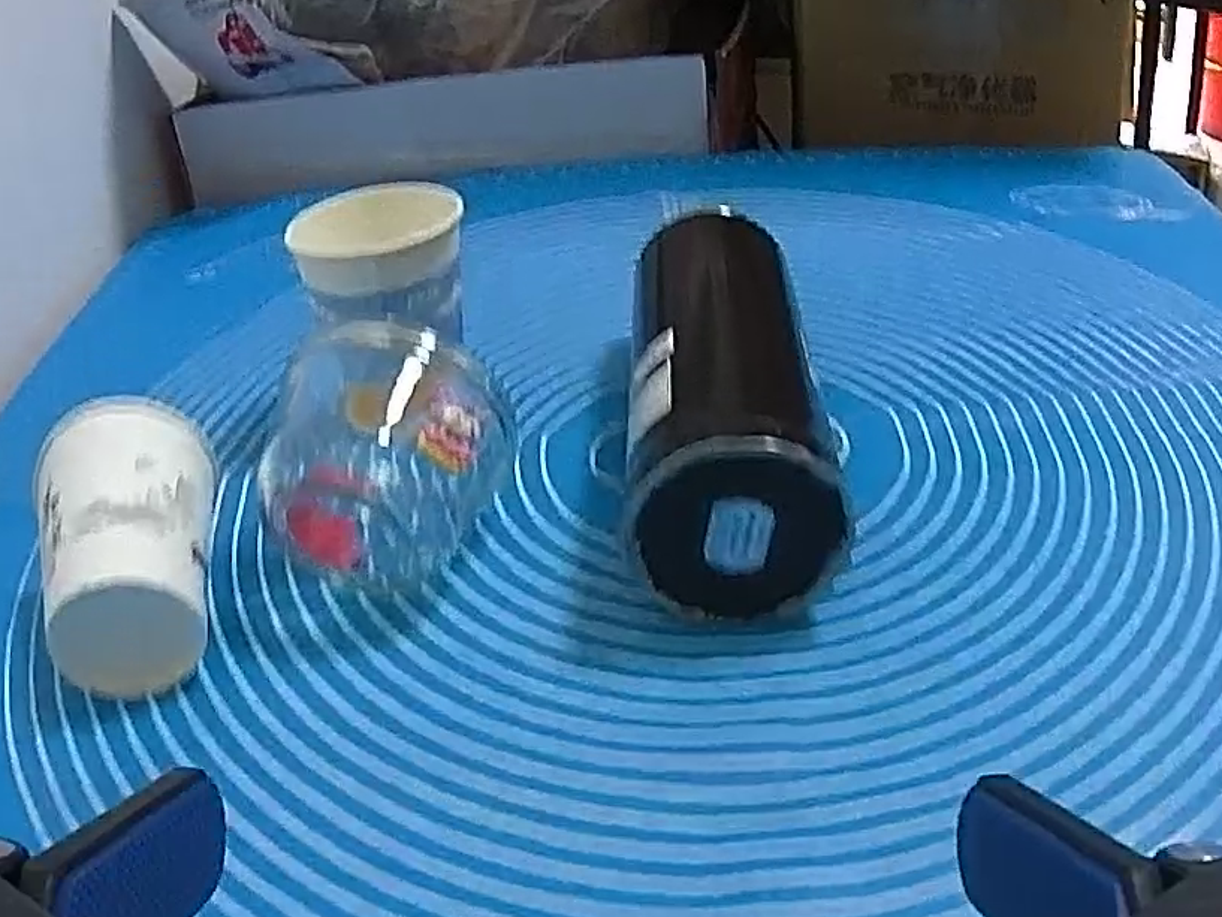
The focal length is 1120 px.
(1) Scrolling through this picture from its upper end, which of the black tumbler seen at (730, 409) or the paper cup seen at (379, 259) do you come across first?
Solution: the paper cup
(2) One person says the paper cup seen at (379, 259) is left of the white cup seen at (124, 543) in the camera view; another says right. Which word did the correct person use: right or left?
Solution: right
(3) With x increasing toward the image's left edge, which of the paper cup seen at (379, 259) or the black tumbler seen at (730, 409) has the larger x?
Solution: the paper cup
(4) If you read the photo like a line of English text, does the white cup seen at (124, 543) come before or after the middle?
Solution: before
